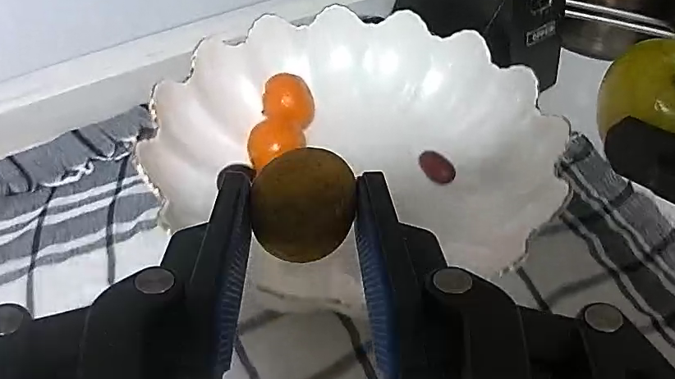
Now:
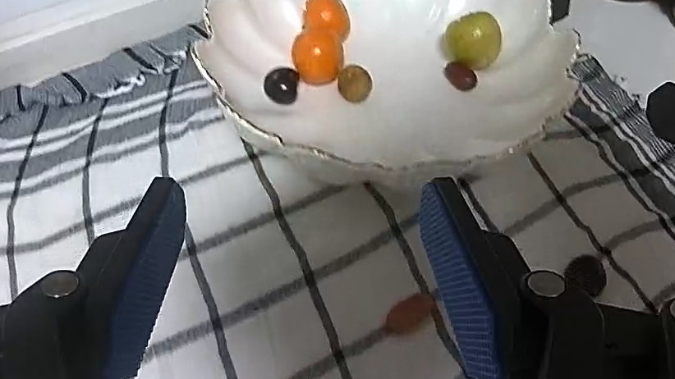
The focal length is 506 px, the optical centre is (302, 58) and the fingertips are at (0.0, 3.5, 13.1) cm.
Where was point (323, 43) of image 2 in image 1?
[283, 136]
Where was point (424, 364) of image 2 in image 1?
out of view
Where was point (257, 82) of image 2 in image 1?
[209, 179]
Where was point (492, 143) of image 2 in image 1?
[472, 248]
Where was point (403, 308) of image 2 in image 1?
out of view
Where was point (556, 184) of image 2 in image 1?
[539, 290]
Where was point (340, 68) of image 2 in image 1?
[301, 160]
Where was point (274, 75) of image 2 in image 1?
[227, 172]
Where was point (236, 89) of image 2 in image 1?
[185, 189]
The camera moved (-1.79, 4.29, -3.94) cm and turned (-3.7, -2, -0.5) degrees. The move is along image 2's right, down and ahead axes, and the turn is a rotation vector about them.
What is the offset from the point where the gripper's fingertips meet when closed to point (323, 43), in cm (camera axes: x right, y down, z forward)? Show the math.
Same point in image 1: (283, 136)
Lens distortion: small
With the camera's turn undone = (283, 136) rotated by (3.7, 2, 0.5) degrees = (300, 103)
Disparity in y = 103 - 43 = 60 px
Pixels from centre = 103 - 58 = 45 px
Depth = (focal length * move down - pixels from centre * move ahead) / disparity = (506 * 4.29 - 45 * (-3.94)) / 60 = (2170.74 - (-177.3)) / 60 = 2348.04 / 60 = 39.1 cm
Right of the camera = (x - centre x) * depth / focal length = (323 - 302) * 39.1 / 506 = 1.6 cm
Down from the camera = (y - centre y) * depth / focal length = (43 - 58) * 39.1 / 506 = -1.2 cm
From the fingertips = (right, down, depth) - fingertips = (1.6, -1.2, 39.1) - (0.0, 3.5, 13.1) = (1.6, -4.7, 26.0) cm
Would closing now pinch that exact spot? no
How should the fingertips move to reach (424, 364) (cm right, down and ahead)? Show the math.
Same point in image 1: out of view, so can't triangulate
Depth ≈ 22.7 cm
Right of the camera ≈ 6.5 cm
Down from the camera ≈ 16.3 cm
From the fingertips = (right, down, depth) - fingertips = (6.5, 16.3, 22.7) - (0.0, 3.5, 13.1) = (6.5, 12.8, 9.6) cm
Would closing now pinch that exact spot? no
